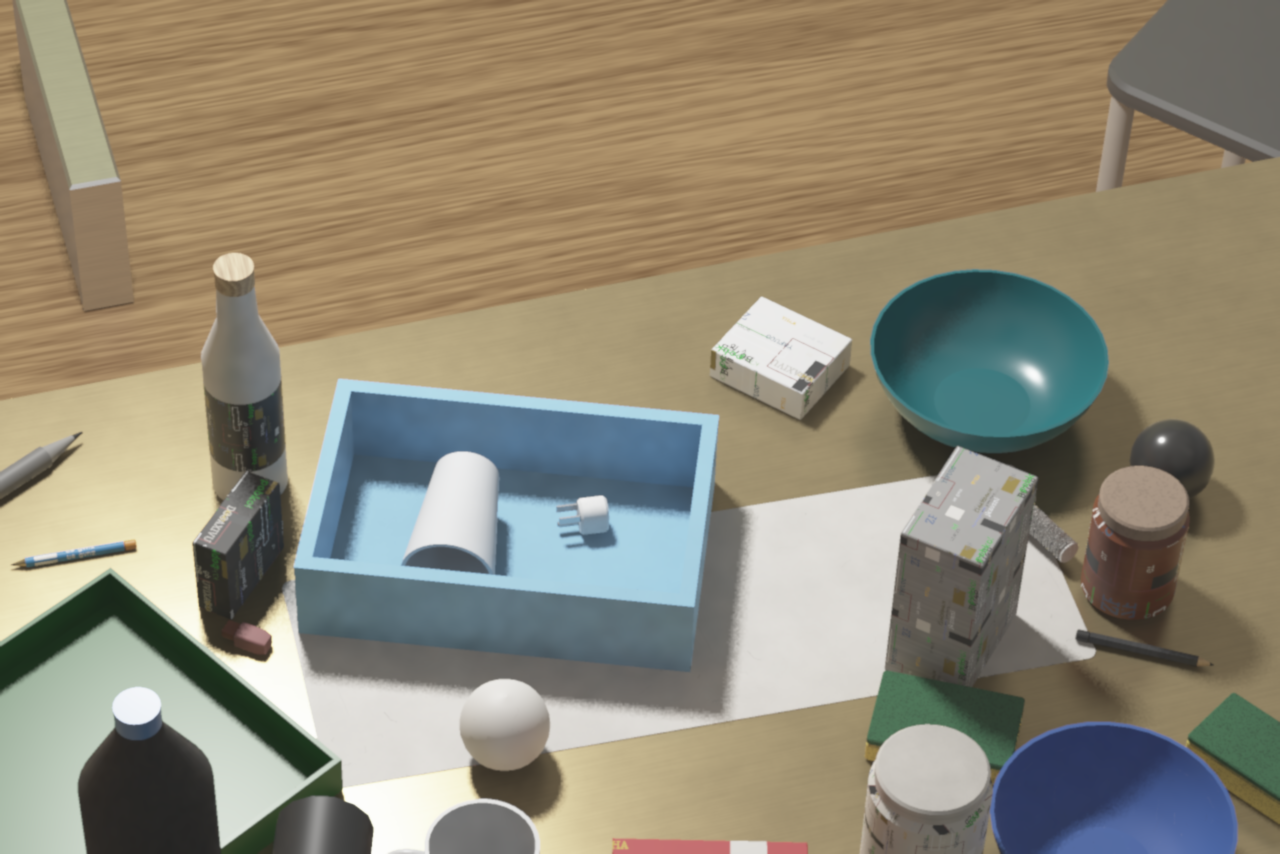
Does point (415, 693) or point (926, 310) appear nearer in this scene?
point (415, 693)

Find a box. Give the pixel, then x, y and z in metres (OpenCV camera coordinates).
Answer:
[960, 569], at (0.232, 0.103, 2.544)

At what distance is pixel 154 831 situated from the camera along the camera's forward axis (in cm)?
224.3

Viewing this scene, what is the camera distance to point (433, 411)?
2754 millimetres

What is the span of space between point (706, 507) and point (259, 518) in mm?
339

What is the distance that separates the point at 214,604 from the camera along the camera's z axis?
2.674 meters

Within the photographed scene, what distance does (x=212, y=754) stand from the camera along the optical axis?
8.477ft

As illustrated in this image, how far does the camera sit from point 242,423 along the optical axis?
2.693 meters

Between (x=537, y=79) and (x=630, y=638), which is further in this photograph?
(x=537, y=79)

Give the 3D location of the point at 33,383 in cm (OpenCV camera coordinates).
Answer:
(-71.7, -5.1, 414.9)

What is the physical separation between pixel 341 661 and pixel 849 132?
1.993m

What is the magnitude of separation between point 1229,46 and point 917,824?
1.734 metres

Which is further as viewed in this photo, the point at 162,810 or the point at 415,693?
the point at 415,693

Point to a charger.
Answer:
(587, 515)

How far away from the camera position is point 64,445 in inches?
109.67

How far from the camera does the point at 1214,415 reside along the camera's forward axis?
9.384 ft

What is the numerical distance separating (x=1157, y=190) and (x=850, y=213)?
135.9cm

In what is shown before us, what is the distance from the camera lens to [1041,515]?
9.008ft

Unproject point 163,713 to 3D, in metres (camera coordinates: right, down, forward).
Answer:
(-0.354, 0.213, 2.610)
